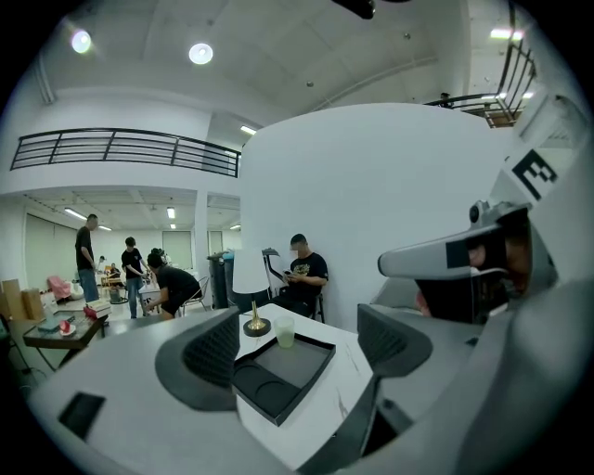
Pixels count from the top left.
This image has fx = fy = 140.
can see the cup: yes
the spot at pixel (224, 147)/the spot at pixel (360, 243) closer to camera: spot at pixel (360, 243)
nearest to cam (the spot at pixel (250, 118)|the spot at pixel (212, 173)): spot at pixel (212, 173)
